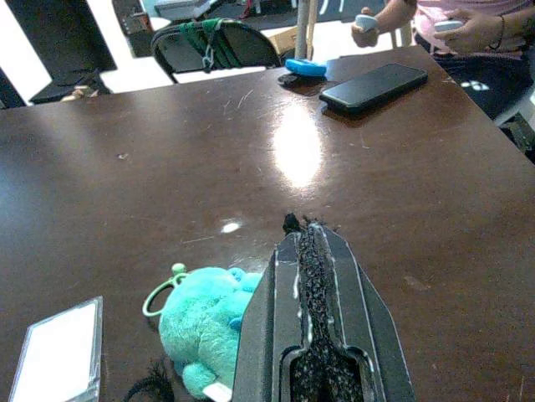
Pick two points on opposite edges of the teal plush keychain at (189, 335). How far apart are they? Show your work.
Physical span ≈ 7.5 cm
Edge pixels: (179, 376), (208, 267)
Span in pixels = √((208 − 179)² + (376 − 267)²) = 113 px
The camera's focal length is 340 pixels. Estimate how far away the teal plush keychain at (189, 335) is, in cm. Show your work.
Depth = focal length × physical span ÷ span in pixels = 340 × 7.5 ÷ 113 = 22.6 cm
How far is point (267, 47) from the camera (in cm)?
94.7
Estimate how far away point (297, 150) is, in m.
0.423
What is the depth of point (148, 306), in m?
0.279
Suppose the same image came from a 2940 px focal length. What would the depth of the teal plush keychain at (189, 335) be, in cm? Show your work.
Depth = focal length × physical span ÷ span in pixels = 2940 × 7.5 ÷ 113 = 195.1 cm
